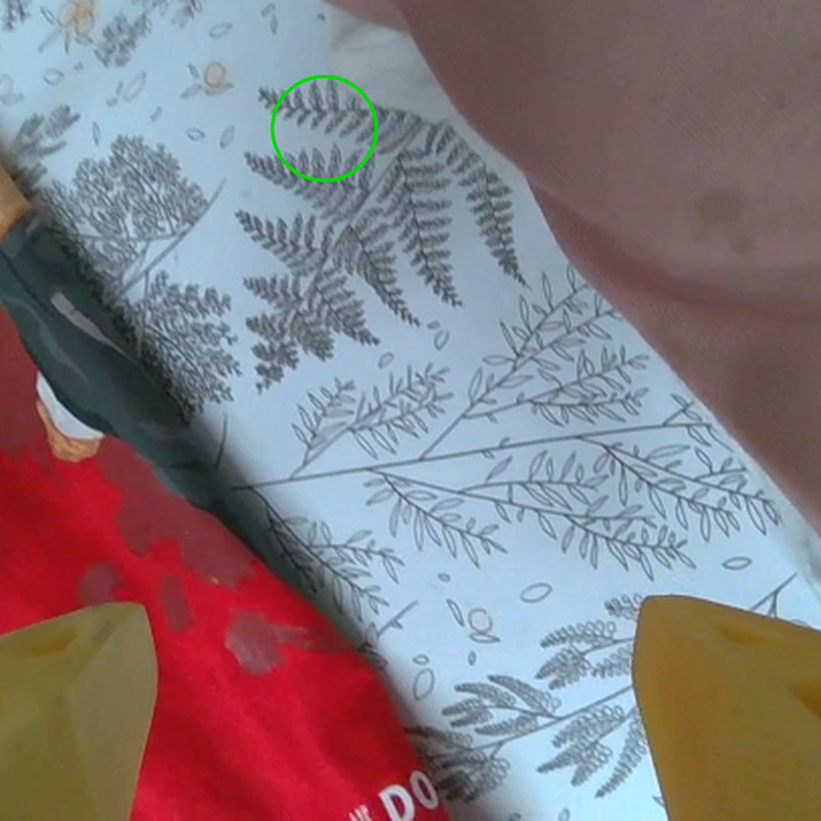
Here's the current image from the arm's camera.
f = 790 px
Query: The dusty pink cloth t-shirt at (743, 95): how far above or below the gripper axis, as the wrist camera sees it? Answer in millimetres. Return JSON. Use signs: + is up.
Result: {"up_mm": 55}
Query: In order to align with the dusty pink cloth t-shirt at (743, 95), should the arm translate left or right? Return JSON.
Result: {"value": "right"}
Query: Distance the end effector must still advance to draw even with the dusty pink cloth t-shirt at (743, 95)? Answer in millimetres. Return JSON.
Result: {"value_mm": 47}
